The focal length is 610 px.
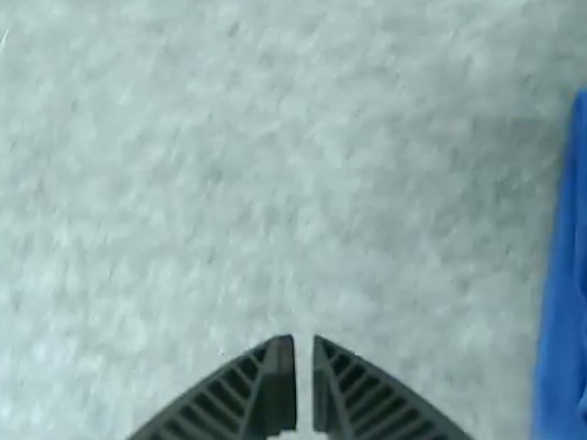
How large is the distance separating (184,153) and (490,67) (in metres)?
0.136

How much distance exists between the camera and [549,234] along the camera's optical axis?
23.5cm

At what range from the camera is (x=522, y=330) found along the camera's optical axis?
0.760 feet

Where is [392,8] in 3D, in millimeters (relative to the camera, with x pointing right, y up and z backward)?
(42, 89, -264)

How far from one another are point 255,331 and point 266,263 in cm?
2.9

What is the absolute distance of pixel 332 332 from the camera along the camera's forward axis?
25.0 centimetres

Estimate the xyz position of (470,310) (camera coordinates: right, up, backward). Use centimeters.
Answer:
(7.0, -3.6, -23.8)

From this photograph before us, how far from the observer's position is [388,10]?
264mm

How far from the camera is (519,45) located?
0.814 ft

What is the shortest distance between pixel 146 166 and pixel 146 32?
0.063 m

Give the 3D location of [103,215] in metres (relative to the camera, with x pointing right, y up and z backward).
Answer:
(-0.086, 0.002, -0.285)

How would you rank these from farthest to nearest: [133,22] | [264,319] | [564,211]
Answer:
[133,22] → [264,319] → [564,211]

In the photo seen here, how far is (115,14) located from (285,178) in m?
0.115

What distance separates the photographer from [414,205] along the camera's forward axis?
0.250 meters

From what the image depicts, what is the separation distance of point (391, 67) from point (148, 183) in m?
0.118

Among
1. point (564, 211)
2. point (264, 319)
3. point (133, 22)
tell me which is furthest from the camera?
point (133, 22)

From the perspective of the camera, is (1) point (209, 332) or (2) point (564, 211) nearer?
(2) point (564, 211)

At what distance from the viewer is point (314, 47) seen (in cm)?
27.0

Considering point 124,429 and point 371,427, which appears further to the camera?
point 124,429

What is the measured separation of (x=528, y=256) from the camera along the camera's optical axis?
0.235 metres

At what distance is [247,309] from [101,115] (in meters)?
0.114

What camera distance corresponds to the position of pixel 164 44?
11.38 inches
